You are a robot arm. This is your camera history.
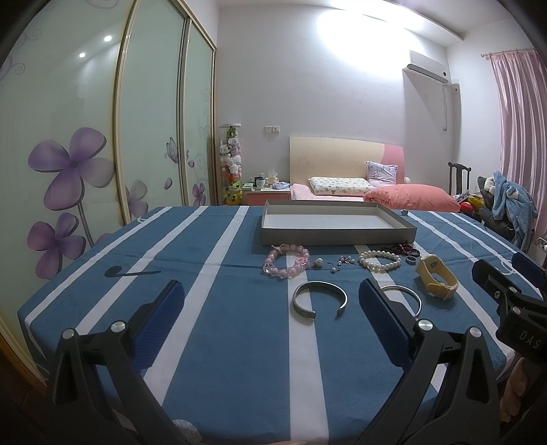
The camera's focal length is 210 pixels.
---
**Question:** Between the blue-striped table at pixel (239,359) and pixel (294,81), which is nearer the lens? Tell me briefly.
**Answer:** The blue-striped table at pixel (239,359) is closer.

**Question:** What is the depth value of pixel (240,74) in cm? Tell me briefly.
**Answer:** Pixel (240,74) sits about 202 centimetres away.

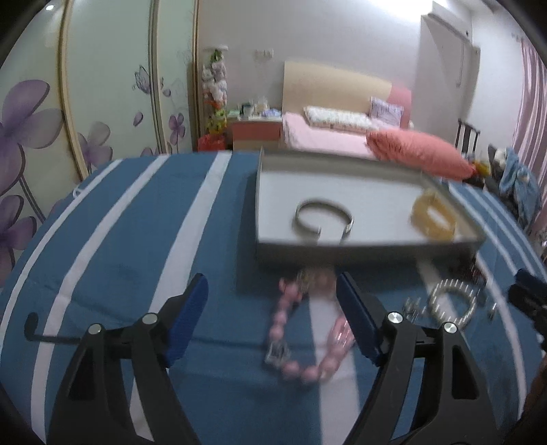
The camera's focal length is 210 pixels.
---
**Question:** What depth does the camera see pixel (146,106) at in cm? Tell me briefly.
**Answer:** It's about 100 centimetres away.

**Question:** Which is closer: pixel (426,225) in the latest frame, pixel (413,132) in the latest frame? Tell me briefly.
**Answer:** Pixel (426,225) in the latest frame, it seems.

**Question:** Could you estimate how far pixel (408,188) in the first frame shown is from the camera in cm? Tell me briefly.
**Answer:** 133 centimetres, roughly.

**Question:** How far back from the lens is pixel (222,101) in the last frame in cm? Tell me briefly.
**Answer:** It's roughly 170 centimetres from the lens.

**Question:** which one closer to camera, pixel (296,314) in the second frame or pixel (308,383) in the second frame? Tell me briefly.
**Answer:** Pixel (308,383) in the second frame is in front.

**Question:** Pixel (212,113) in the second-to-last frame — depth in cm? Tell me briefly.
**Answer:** Around 215 centimetres.

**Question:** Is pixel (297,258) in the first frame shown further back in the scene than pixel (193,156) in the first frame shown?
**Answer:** no

